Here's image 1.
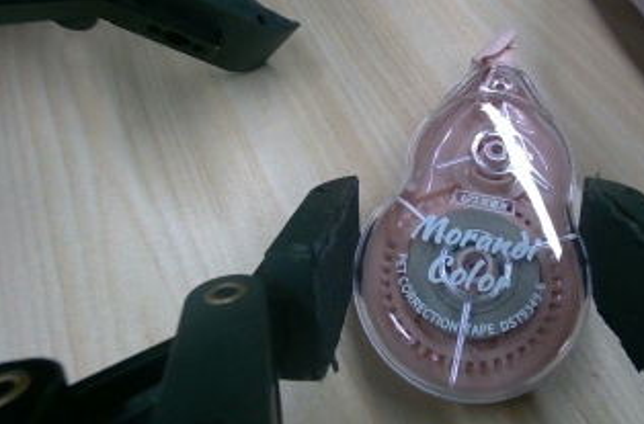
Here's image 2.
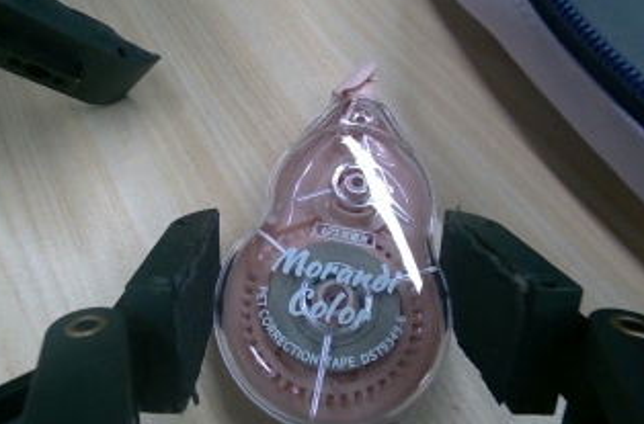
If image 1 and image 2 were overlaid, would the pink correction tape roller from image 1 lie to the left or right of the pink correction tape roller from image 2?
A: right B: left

A: right

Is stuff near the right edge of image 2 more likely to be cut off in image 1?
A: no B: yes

B: yes

